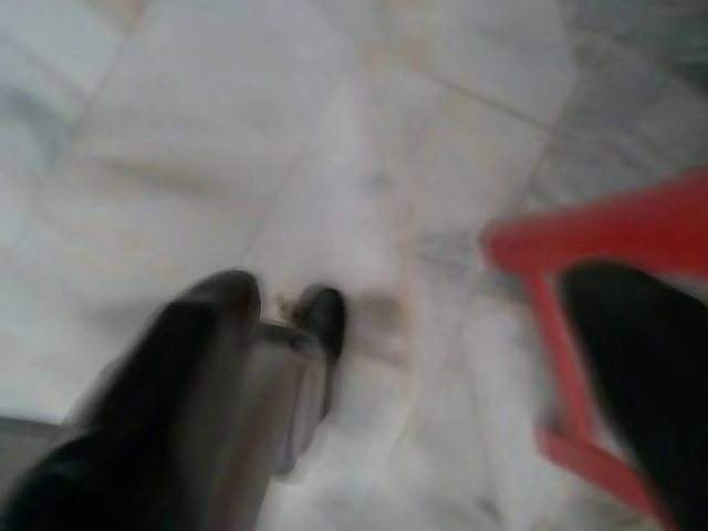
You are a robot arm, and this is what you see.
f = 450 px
The spot at (328, 214) sits 64.4 cm from the camera.
Between the spot at (249, 294) and the spot at (402, 84), the object deeper in the scene is the spot at (402, 84).
The depth of the spot at (332, 154) is 64.2 cm.
The spot at (444, 68) sits 63.4 cm from the camera.
